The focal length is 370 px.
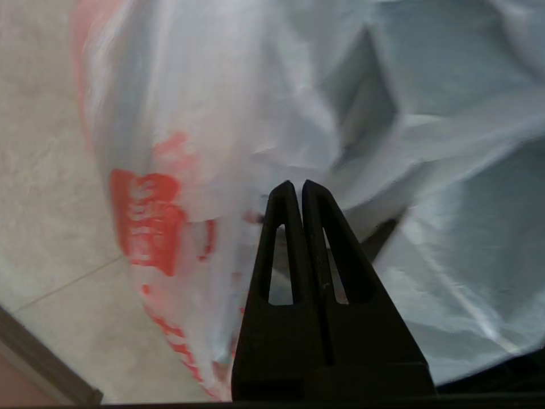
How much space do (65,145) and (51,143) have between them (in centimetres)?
1.4

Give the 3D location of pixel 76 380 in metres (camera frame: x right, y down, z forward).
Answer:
(-0.287, 0.258, 0.535)

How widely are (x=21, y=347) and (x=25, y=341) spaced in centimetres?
1.0

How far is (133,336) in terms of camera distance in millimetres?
523

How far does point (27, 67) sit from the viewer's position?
1.263ft

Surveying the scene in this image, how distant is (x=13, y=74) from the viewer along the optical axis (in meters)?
0.387

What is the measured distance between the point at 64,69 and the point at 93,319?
0.324 metres

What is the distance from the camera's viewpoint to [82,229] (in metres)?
0.456

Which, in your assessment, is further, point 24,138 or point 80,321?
point 80,321

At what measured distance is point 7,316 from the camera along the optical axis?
19.04 inches

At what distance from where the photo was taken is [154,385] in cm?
56.5

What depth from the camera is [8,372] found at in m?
0.451

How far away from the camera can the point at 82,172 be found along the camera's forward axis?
1.413 feet

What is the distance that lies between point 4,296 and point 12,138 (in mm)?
217

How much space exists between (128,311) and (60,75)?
30.7 cm

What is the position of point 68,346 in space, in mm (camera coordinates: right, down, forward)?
(-290, 201, 520)

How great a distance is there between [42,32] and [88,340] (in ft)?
1.297

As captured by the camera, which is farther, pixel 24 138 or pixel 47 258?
pixel 47 258

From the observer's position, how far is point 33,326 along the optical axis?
0.502m

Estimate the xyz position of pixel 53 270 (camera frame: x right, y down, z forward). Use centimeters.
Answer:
(-28.2, 8.5, 47.3)
